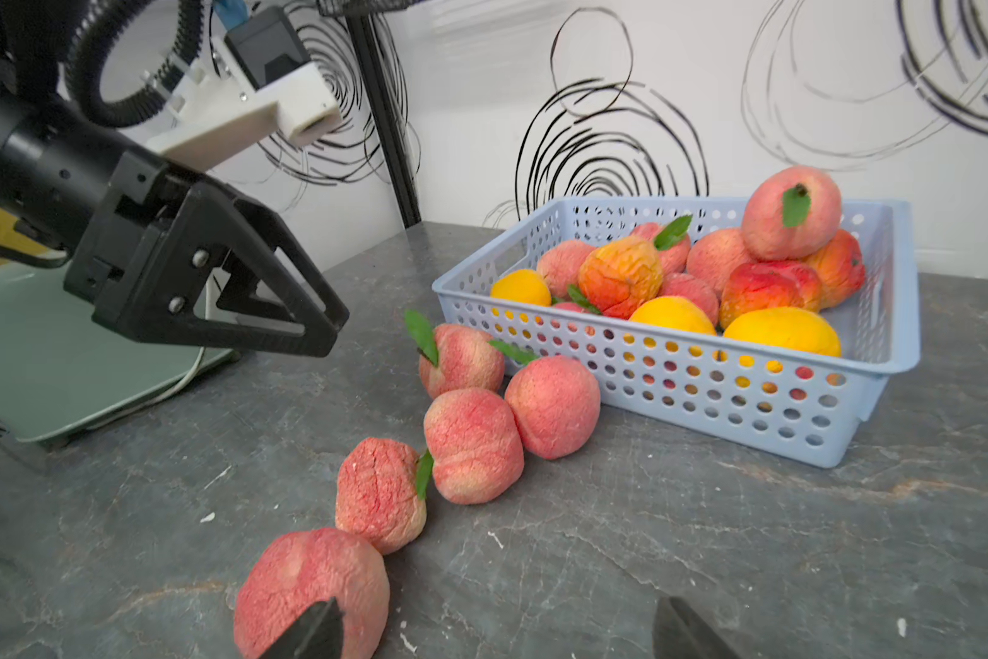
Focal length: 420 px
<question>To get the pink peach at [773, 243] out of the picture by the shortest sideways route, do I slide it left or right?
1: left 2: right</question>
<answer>2</answer>
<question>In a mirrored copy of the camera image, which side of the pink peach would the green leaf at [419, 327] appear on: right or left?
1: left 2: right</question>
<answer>2</answer>
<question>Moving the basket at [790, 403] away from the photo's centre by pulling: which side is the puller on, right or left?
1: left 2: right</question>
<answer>2</answer>
